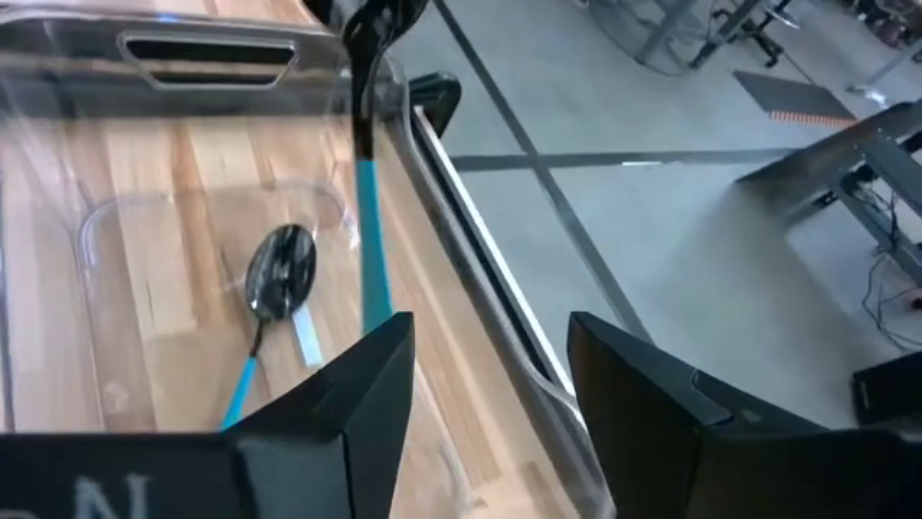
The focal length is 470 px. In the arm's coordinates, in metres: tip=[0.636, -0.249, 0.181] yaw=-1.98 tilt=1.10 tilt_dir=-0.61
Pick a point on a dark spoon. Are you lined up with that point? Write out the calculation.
Dark spoon: at (283, 264)
Spot straight below the gripper: (358, 495)
Offset right in the image ~ -0.062 m
Offset up in the image ~ 0.101 m
Image right, in the arm's axes = (cos(yaw), sin(yaw)) = (cos(-1.98), sin(-1.98)) = (-0.398, -0.917)
Image up, in the arm's axes = (-sin(yaw), cos(yaw)) = (0.917, -0.398)
Move = offset right * image right + offset up * image up = -0.062 * (-0.398, -0.917) + 0.101 * (0.917, -0.398) = (0.117, 0.017) m
Target = tip + move = (0.636, -0.249) + (0.117, 0.017) = (0.753, -0.232) m
Length of the move = sqrt(0.117**2 + 0.017**2) = 0.118 m
Lined up (within 0.02 m)? 0.118 >= 0.02, so no
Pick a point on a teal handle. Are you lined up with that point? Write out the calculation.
Teal handle: at (241, 389)
Spot straight below the gripper: (358, 495)
Offset right in the image ~ -0.065 m
Offset up in the image ~ 0.040 m
Image right, in the arm's axes = (cos(yaw), sin(yaw)) = (cos(-1.98), sin(-1.98)) = (-0.398, -0.917)
Image up, in the arm's axes = (-sin(yaw), cos(yaw)) = (0.917, -0.398)
Move = offset right * image right + offset up * image up = -0.065 * (-0.398, -0.917) + 0.040 * (0.917, -0.398) = (0.063, 0.044) m
Target = tip + move = (0.636, -0.249) + (0.063, 0.044) = (0.699, -0.205) m
Length of the move = sqrt(0.063**2 + 0.044**2) = 0.077 m
Lined up (within 0.02 m)? 0.077 >= 0.02, so no
